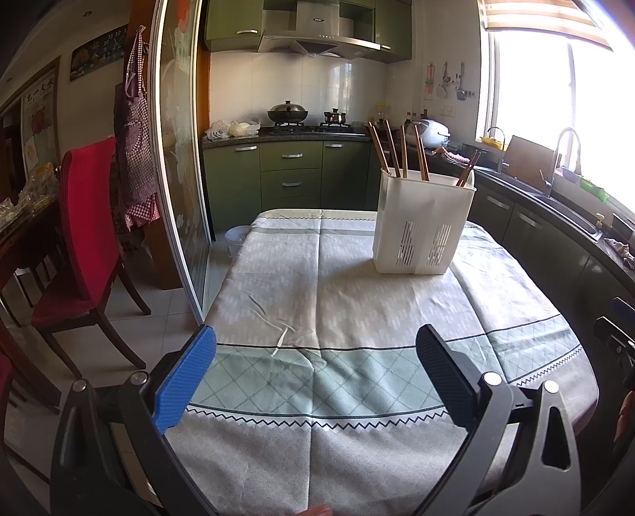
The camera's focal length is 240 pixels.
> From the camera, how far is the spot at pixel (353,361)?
Estimated at 25 cm.
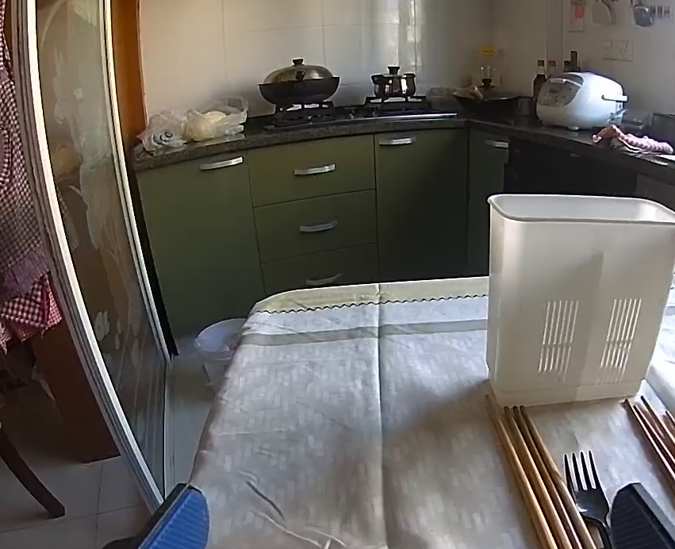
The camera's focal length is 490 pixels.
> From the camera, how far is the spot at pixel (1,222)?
Estimated at 91 cm.
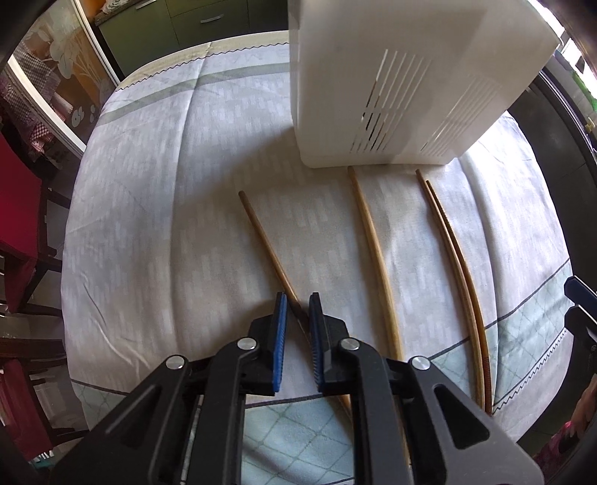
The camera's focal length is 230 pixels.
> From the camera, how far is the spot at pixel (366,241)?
Estimated at 14 cm.
